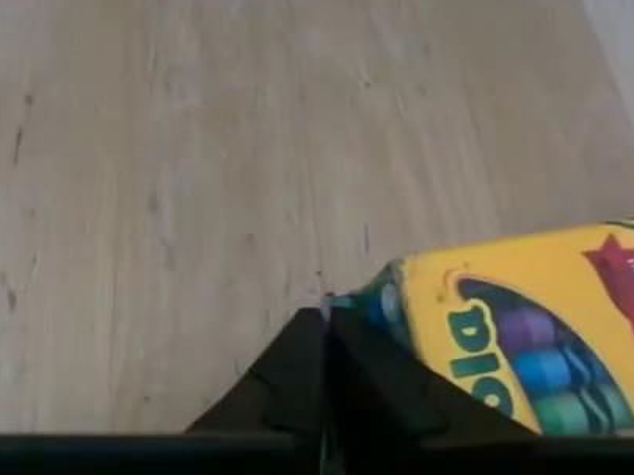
Of the spot at pixel (x=512, y=431) and the spot at pixel (x=352, y=342), the camera is closer to the spot at pixel (x=512, y=431).
Taking depth into account, the spot at pixel (x=253, y=427) and the spot at pixel (x=330, y=345) are 3.4 cm apart.
The estimated depth of the spot at pixel (x=383, y=417) from the camera is 6.7 cm.
The spot at pixel (x=374, y=397) appears at a camera distance of 7.1 cm.
Judging by eye, the spot at pixel (x=330, y=345) is 9.0 cm from the camera.
Taking depth into account, the spot at pixel (x=402, y=417) and the spot at pixel (x=383, y=417) are 0.5 cm apart.
